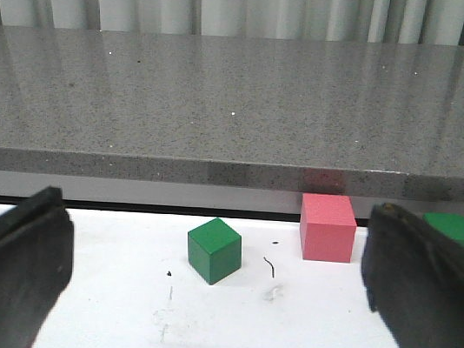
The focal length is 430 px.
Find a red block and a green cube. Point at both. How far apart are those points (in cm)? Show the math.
Red block: pixel (327, 225), depth ≈ 51.9 cm
Green cube: pixel (213, 243), depth ≈ 50.2 cm
Difference in the image plane ≈ 13.9 cm
Depth difference = 51.9 − 50.2 = 1.7 cm
Total distance = √(difference in the image plane² + depth difference²) = √(13.9² + 1.7²) = 14.0 cm
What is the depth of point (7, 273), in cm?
7.7
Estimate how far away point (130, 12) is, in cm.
115.2
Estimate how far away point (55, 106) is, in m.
0.727
